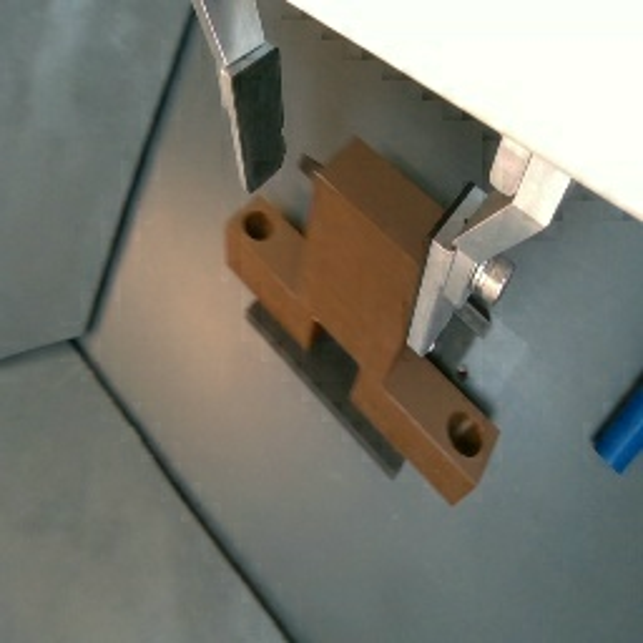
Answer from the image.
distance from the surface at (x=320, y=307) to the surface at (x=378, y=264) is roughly 2.1 inches
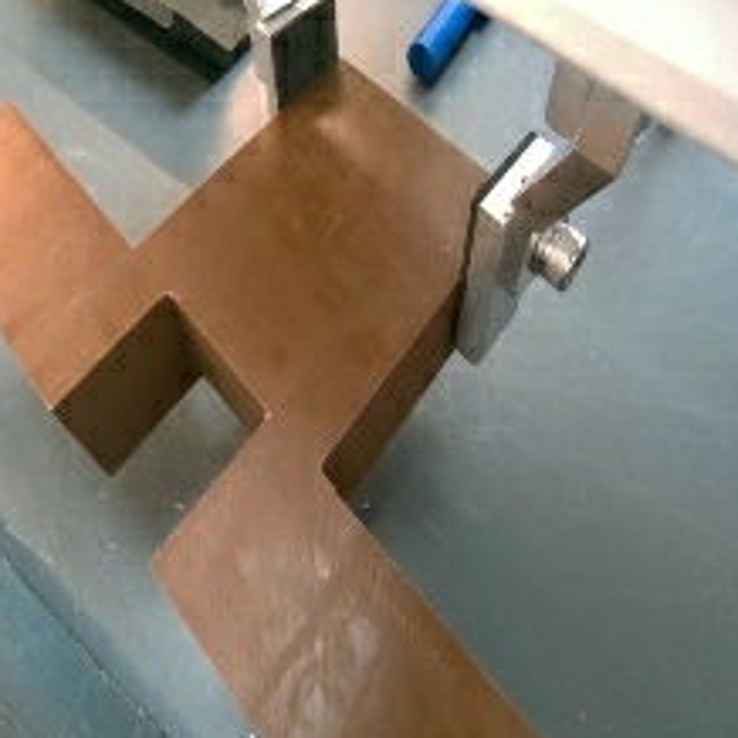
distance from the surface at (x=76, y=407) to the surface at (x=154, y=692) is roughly 3.0 inches
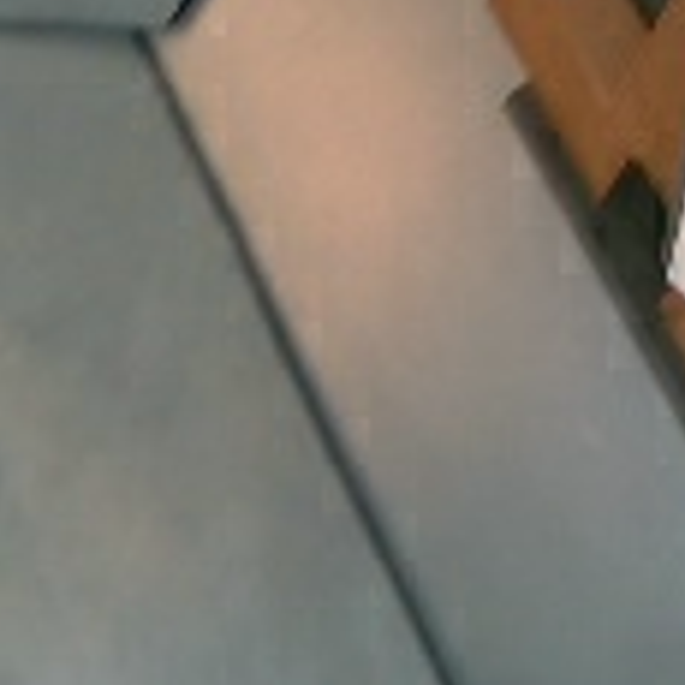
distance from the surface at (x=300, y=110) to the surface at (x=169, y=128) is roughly 2.9 inches
